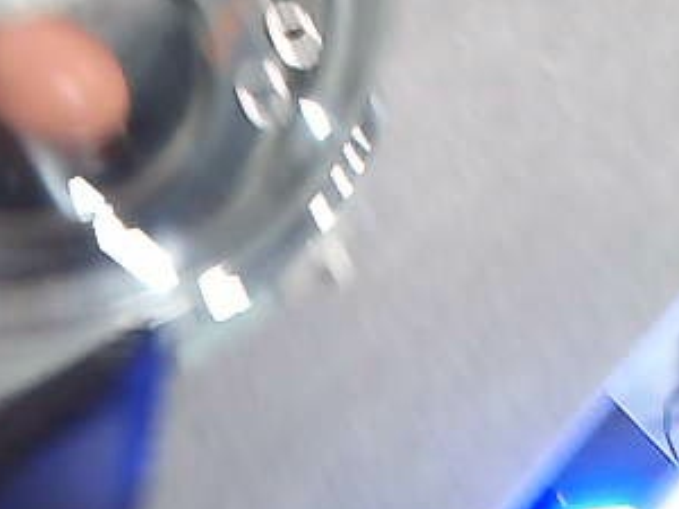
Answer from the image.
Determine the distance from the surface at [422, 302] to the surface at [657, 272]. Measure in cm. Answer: 11.7 centimeters.
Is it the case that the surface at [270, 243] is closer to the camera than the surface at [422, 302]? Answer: Yes.
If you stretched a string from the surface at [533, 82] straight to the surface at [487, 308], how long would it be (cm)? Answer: 11.4 centimeters.
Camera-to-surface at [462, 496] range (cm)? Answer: 44.6 centimeters.
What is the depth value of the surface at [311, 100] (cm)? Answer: 33.9 centimeters.
